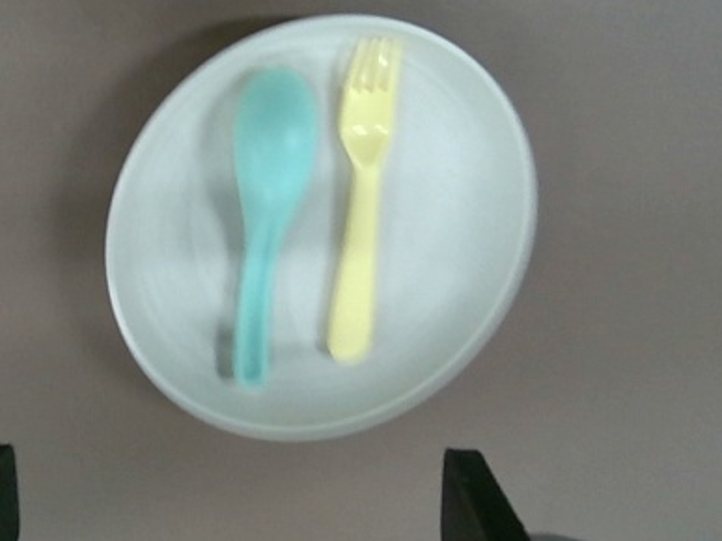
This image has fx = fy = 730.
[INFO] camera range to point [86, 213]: 295 mm
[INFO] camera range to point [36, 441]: 327 mm
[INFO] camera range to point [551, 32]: 346 mm
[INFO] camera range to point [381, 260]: 357 mm
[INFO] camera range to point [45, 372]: 316 mm
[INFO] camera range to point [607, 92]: 371 mm
